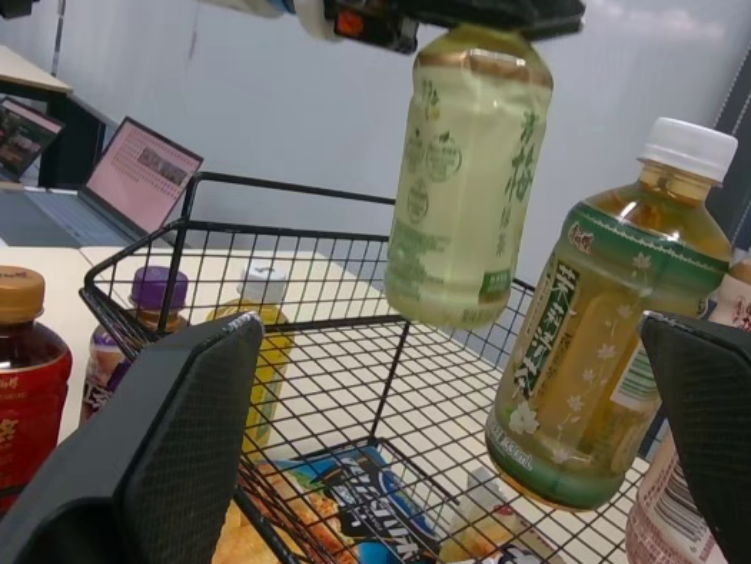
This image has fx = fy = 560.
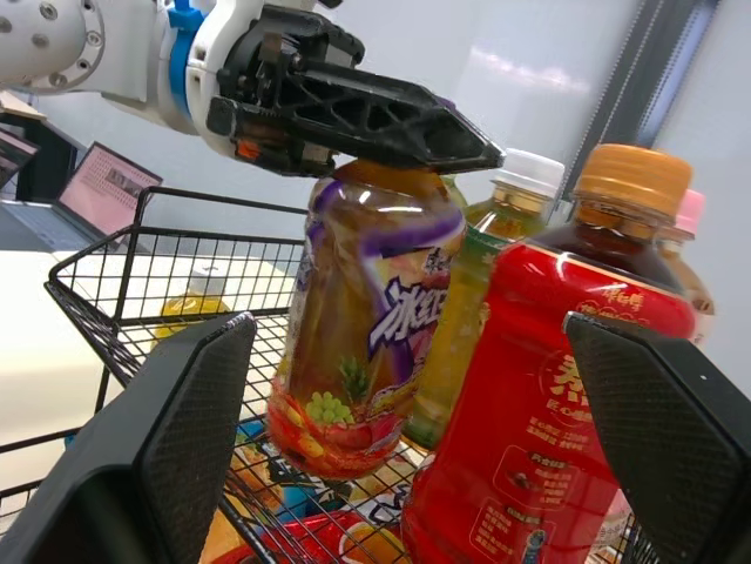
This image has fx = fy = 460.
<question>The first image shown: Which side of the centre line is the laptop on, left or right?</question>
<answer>left</answer>
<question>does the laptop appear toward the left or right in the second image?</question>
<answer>left</answer>
